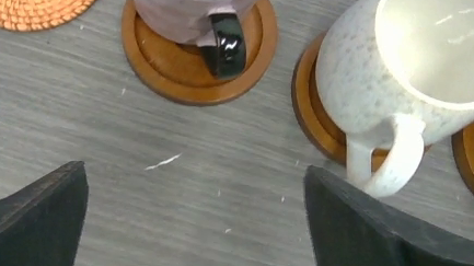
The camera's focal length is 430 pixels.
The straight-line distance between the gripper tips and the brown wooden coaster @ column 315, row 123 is 16.2cm.
